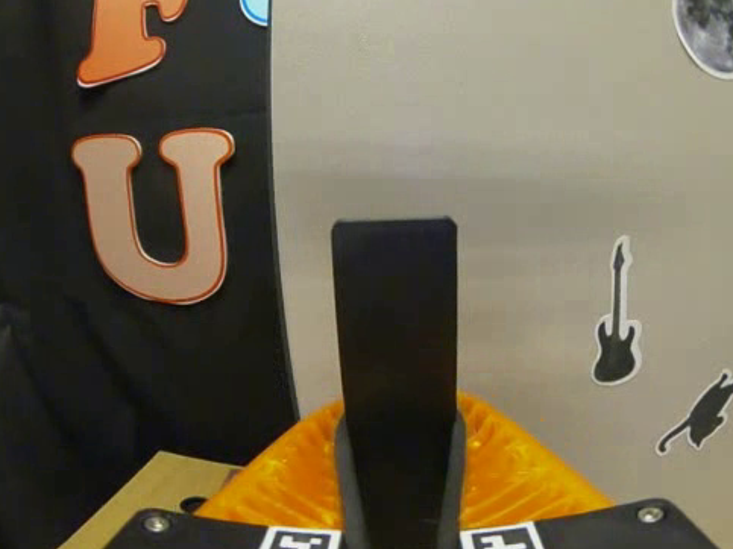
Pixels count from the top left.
Input: What distance separates the spot at (113,9) from the camera?
Output: Approximately 645mm.
Input: At what distance from the camera does the door handle at (396,379) appear?
Output: Approximately 121mm.
Input: Which is closest to the camera between the spot at (492,523) and the spot at (232,279)?
Output: The spot at (492,523).
Input: Depth reading at the spot at (431,102)?
Output: Approximately 148mm.
Input: the depth at the spot at (46,223)?
Output: Approximately 776mm.
Input: i need the depth for the spot at (559,493)
Output: Approximately 89mm.
Input: Calculate the distance from the spot at (113,9) to the door handle at (396,379).
Output: Approximately 874mm.
